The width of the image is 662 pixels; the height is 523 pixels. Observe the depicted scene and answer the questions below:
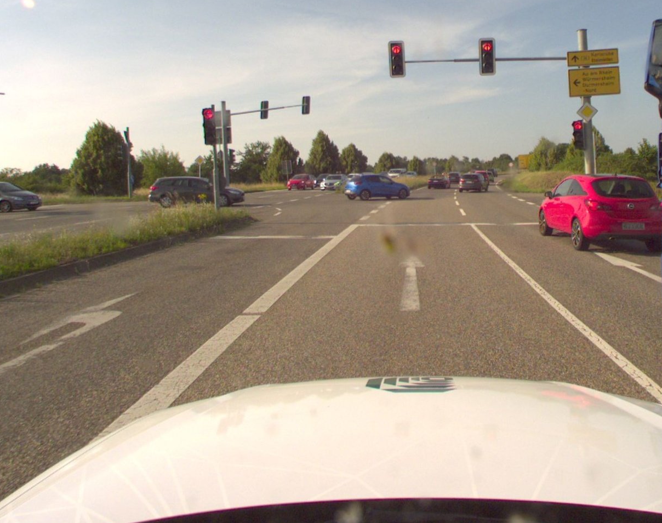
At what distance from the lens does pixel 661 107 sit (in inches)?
172

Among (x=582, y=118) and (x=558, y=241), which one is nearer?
(x=558, y=241)

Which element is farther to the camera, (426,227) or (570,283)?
(426,227)

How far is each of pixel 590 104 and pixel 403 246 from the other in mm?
13238

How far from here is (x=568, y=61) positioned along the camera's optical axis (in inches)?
752

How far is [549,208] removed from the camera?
11.5 meters

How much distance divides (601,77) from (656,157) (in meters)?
17.2

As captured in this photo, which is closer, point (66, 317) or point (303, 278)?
point (66, 317)

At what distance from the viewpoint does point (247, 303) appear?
265 inches

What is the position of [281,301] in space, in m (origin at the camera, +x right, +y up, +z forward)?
(-0.56, -0.46, 6.84)

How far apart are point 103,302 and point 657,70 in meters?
6.59

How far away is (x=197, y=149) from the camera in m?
43.9

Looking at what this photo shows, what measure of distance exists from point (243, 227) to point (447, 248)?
750cm

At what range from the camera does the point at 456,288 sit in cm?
698

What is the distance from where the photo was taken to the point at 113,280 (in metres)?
8.50

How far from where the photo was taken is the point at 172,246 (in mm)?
12369

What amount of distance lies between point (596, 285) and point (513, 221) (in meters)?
9.33

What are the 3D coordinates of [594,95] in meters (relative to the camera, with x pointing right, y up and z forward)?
(10.45, 6.37, 19.18)

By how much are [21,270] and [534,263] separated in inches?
309

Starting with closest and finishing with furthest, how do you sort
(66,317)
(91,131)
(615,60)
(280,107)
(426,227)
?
(66,317)
(426,227)
(615,60)
(280,107)
(91,131)

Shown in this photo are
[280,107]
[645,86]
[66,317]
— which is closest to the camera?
[645,86]

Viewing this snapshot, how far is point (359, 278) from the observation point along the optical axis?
7.98 meters

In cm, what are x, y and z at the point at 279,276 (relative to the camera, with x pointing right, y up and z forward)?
(-73, -20, 841)
